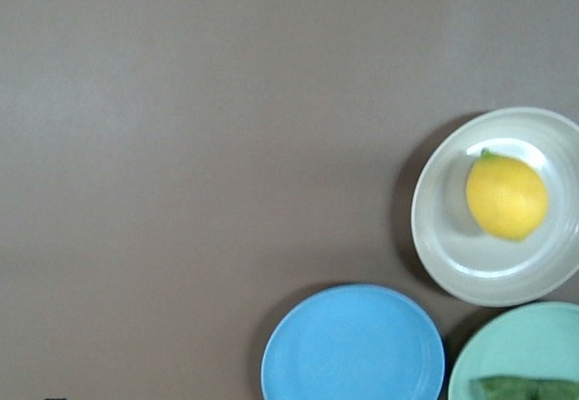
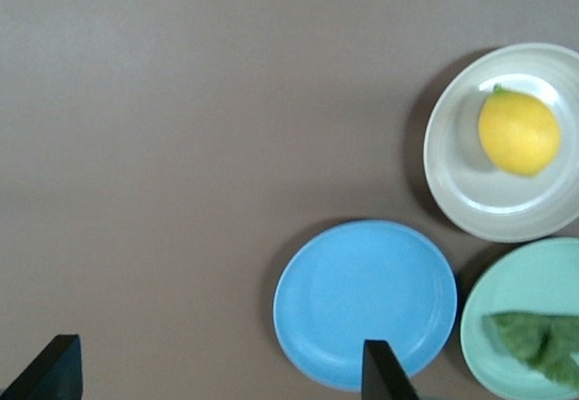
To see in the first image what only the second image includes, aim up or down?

Down.

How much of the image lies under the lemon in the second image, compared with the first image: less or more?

More.

